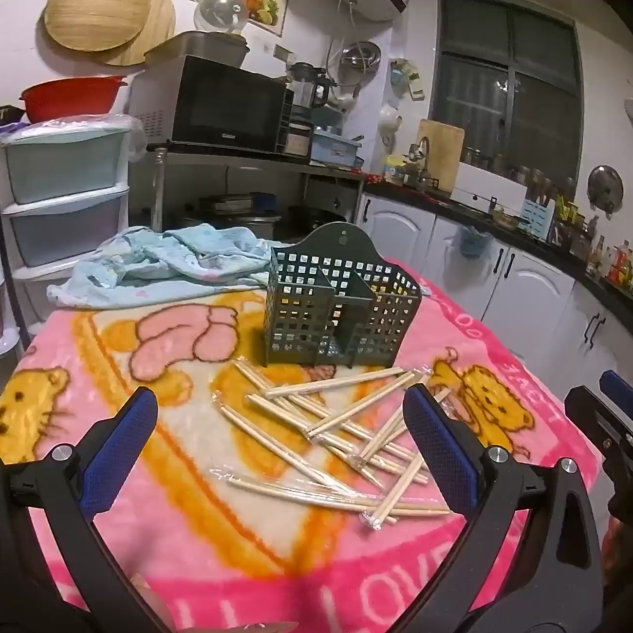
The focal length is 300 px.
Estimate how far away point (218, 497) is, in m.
0.198
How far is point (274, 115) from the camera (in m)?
0.833
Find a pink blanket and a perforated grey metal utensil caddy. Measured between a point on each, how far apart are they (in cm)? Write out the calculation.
Pink blanket: at (228, 557), depth ≈ 15.5 cm
Perforated grey metal utensil caddy: at (339, 304), depth ≈ 33.9 cm
Gap in the image plane ≈ 20.8 cm
Depth gap = 33.9 - 15.5 = 18.4 cm
Distance = √(gap in the image plane² + depth gap²) = √(20.8² + 18.4²) = 27.8 cm
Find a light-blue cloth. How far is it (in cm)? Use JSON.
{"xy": [141, 267], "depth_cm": 44.5}
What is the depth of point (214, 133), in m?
0.728
